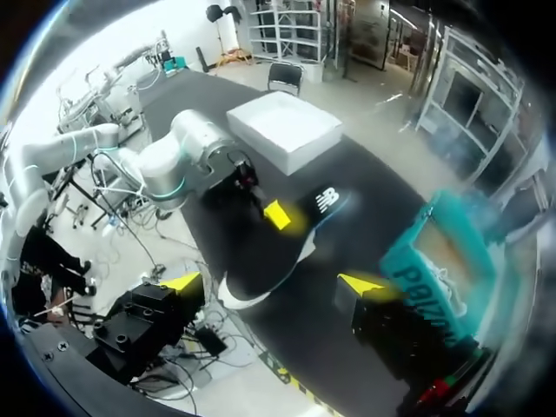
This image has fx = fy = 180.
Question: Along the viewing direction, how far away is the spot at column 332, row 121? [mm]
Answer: 596 mm

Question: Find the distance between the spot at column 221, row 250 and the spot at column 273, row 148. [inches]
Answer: 13.7 in

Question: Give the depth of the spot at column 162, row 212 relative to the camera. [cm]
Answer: 149.1 cm

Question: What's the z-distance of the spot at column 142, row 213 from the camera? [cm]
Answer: 150.0 cm

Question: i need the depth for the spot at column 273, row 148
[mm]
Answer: 566 mm

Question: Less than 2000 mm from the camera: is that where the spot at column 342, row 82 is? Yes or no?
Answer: no

